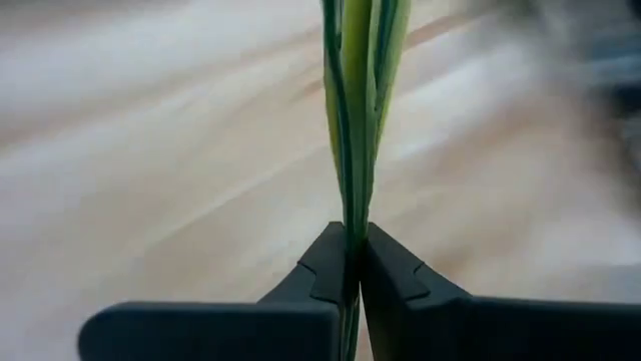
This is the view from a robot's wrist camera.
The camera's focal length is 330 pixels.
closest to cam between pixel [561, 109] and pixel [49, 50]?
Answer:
pixel [49, 50]
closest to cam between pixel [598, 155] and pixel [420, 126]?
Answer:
pixel [420, 126]
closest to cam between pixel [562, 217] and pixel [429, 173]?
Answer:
pixel [429, 173]
